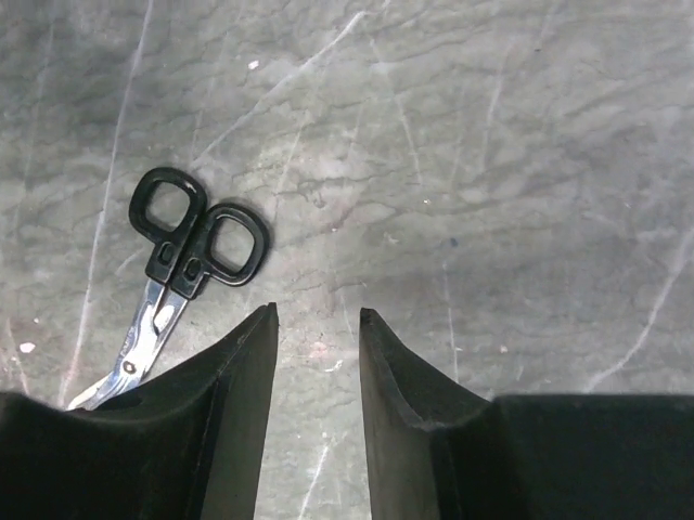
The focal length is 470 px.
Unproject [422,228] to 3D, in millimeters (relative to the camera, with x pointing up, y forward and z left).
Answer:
(13, 189, -30)

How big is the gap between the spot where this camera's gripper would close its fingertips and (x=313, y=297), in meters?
0.050

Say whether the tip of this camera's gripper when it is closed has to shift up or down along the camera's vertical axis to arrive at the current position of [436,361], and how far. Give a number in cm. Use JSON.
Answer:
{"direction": "down", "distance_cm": 2.4}

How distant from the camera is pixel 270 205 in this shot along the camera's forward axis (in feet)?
0.639

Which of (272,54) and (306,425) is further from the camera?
(306,425)

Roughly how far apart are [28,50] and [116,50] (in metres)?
0.041

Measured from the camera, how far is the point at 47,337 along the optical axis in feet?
0.720

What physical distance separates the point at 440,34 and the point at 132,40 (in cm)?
12.5

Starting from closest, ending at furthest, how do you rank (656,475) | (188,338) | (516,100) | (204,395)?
(656,475), (204,395), (516,100), (188,338)

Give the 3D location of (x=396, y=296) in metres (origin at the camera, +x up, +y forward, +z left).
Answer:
(-0.015, 0.195, -0.020)

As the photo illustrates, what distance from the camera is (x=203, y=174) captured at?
0.643 ft

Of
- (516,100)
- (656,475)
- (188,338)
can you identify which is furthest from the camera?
(188,338)

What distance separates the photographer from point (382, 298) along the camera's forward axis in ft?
0.643

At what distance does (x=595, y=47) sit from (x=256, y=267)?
153mm

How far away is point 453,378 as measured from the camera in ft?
0.649

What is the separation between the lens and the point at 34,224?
210 millimetres

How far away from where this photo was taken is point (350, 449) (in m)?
0.209

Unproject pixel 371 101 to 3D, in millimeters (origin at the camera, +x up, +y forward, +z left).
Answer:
(62, 183, -9)

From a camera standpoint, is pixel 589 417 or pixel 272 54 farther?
pixel 272 54

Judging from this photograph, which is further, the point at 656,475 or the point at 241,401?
the point at 241,401

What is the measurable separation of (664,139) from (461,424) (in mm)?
179

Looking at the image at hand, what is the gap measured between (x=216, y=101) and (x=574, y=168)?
14.3 cm

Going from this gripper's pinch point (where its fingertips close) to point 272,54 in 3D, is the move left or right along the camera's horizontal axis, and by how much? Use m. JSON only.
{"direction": "left", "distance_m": 0.019}

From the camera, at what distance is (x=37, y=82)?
7.80 inches

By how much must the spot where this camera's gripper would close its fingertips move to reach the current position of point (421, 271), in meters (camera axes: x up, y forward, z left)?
(0.013, 0.043, -0.040)

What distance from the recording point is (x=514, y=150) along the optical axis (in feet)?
0.589
